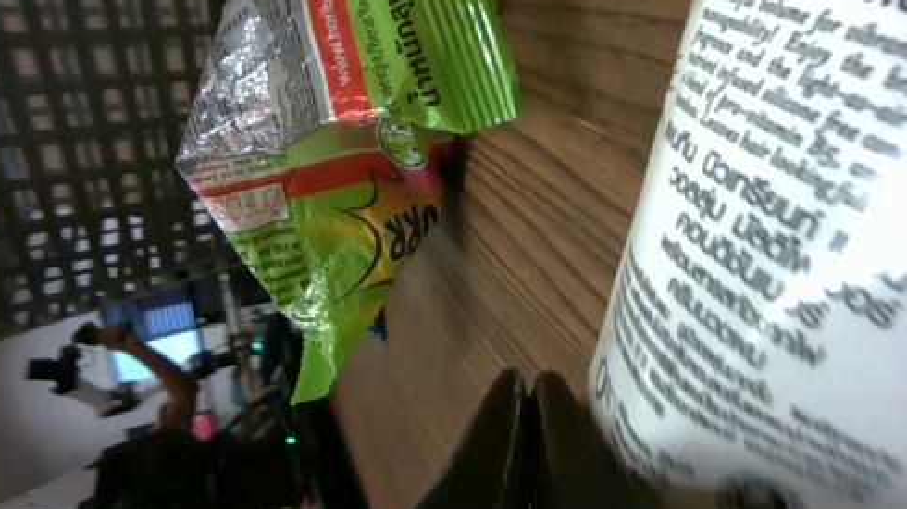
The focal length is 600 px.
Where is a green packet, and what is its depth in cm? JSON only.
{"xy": [361, 67], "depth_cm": 11.7}
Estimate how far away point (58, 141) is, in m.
0.445
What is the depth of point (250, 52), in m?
0.136
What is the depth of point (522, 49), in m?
0.146
